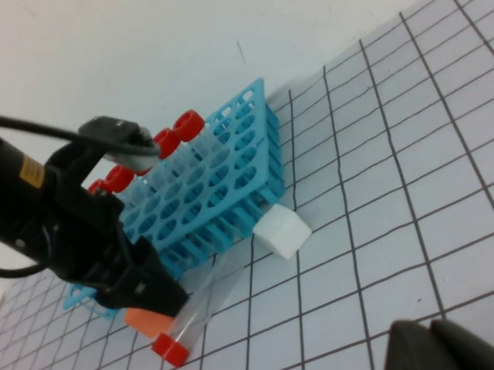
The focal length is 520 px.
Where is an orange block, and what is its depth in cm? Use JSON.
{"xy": [149, 322], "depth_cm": 46.2}
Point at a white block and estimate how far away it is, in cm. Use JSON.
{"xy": [281, 230], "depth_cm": 40.9}
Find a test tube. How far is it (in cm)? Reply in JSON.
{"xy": [174, 344], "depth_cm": 41.8}
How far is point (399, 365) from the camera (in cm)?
10.3
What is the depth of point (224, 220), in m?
0.46
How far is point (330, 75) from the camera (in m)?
0.57
